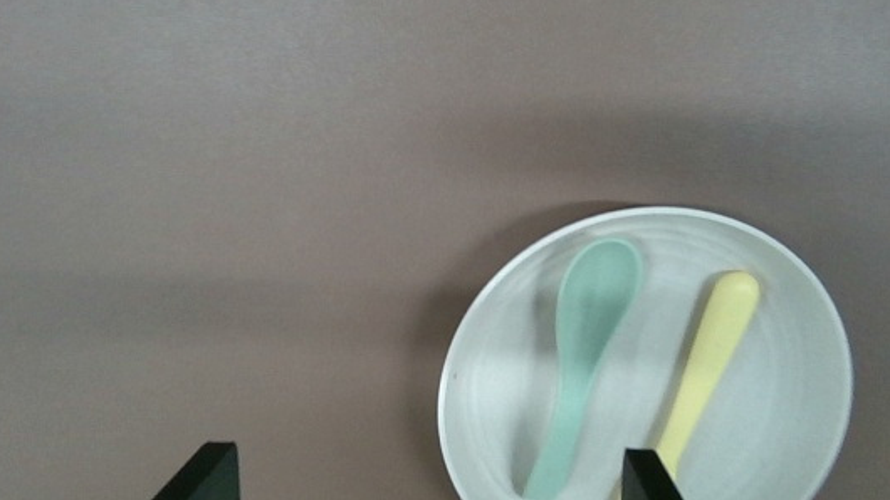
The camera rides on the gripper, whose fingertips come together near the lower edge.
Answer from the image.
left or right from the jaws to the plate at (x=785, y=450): right
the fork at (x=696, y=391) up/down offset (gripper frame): down 2.9 centimetres
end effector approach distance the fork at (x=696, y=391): 16.0 centimetres
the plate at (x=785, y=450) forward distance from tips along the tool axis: 16.4 centimetres
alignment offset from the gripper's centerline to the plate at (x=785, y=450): right 17.1 centimetres; down 6.1 centimetres
